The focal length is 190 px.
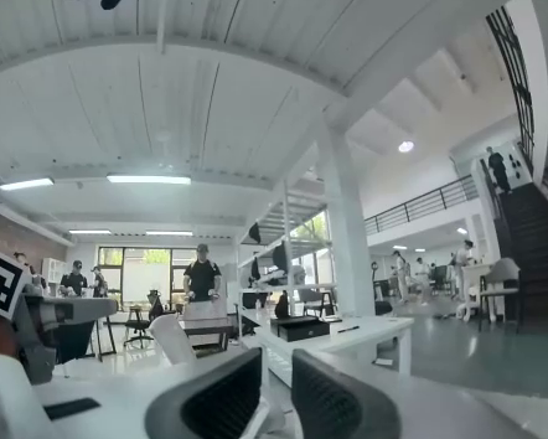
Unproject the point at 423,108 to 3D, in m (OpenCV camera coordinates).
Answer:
(4.281, -3.463, 4.359)

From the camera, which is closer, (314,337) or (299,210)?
(314,337)

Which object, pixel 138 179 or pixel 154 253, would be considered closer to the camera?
pixel 138 179

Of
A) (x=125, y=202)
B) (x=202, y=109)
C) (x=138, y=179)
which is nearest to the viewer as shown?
(x=202, y=109)

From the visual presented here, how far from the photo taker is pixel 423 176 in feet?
18.54

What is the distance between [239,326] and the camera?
2.83 m

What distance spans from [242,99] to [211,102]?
13.11 inches

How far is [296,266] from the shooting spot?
209.9cm

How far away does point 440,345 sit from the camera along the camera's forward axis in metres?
1.29

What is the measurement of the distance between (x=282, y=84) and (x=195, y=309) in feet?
9.84

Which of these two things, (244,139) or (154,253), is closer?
(244,139)

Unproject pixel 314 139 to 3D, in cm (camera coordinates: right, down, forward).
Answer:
(47.7, -97.6, 220.3)

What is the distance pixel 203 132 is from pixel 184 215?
278.3cm

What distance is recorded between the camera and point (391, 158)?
6.62 m

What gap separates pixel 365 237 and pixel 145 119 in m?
2.72

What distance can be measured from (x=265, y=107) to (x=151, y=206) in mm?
3345

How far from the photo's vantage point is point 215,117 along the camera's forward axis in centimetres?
208.2

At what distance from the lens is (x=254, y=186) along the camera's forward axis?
3.28 m

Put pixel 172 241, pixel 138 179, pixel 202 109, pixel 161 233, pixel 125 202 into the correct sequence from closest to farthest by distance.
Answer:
pixel 202 109
pixel 138 179
pixel 125 202
pixel 161 233
pixel 172 241

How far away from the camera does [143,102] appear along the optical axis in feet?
5.53

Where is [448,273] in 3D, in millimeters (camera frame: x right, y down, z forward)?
(5384, 1406, 4292)

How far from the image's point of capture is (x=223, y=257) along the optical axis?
5.75 metres

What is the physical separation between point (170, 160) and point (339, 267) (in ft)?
9.02
